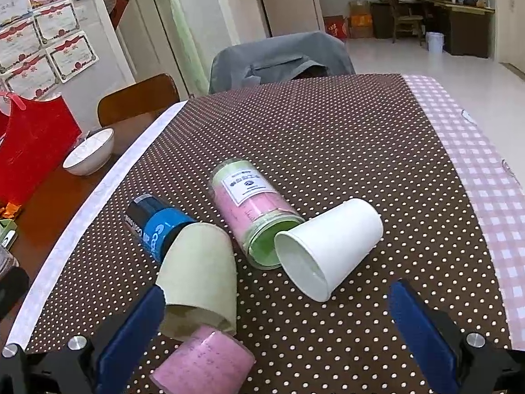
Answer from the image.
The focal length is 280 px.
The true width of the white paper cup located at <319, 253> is 2.3 inches.
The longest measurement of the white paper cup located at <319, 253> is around 4.1 inches.
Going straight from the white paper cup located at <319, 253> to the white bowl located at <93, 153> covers 23.8 inches.
